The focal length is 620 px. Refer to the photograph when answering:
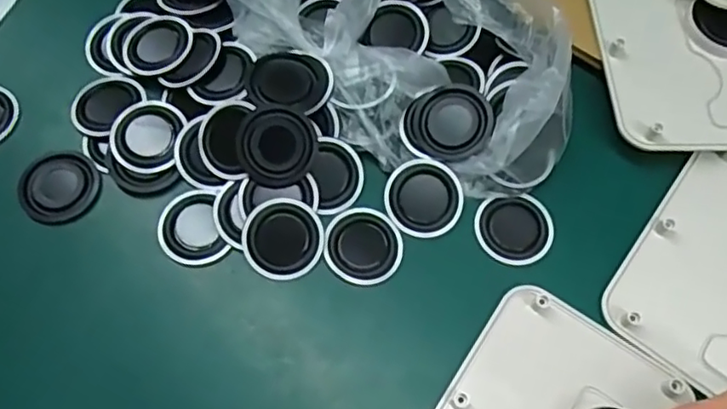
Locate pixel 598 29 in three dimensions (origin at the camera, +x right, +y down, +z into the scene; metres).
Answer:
(0.130, -0.097, 0.345)

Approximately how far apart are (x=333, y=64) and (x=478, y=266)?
126 millimetres

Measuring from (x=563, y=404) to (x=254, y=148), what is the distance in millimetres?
185

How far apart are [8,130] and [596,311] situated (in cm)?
31.2

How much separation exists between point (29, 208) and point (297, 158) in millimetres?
134

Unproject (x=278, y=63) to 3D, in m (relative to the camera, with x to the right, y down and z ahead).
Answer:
(-0.043, -0.072, 0.318)

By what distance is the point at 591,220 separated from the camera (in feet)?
1.03

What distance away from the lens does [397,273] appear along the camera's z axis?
0.992 feet

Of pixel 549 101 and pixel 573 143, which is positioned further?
pixel 573 143

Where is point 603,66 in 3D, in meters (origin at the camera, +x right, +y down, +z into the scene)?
(0.129, -0.074, 0.335)

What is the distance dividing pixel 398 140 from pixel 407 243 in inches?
2.13

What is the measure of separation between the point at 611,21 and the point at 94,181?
290mm

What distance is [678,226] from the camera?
31.3 cm

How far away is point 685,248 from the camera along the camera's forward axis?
12.19 inches

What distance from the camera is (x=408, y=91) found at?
12.57 inches

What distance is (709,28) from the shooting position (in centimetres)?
34.3

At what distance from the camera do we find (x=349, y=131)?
316 millimetres

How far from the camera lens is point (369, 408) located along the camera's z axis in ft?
0.91

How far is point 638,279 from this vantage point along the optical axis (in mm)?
302
